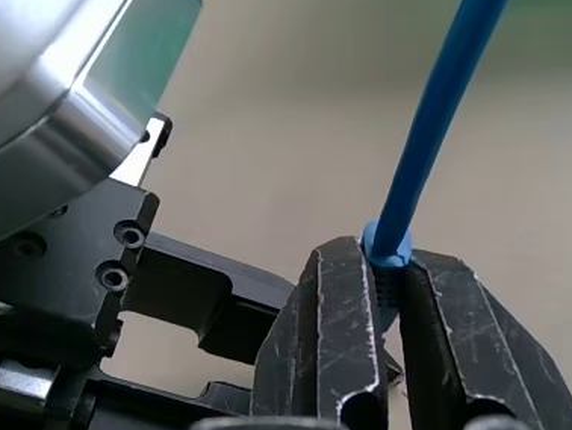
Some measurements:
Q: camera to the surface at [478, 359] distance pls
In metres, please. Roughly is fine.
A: Around 0.07 m.
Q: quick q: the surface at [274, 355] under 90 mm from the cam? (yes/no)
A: Yes.
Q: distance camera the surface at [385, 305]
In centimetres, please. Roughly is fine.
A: Around 9 cm.
